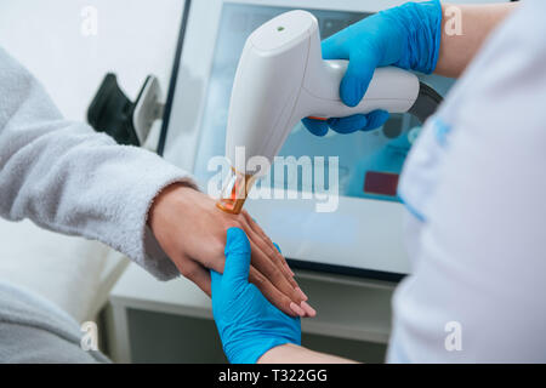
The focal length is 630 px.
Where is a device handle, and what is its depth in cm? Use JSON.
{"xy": [375, 97], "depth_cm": 72.7}
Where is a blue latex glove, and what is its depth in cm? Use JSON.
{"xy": [246, 308], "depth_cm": 67.7}
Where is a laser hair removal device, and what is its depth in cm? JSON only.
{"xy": [297, 96], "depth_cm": 65.1}
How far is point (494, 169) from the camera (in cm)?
42.3
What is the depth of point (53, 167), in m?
0.774
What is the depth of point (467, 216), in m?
0.434
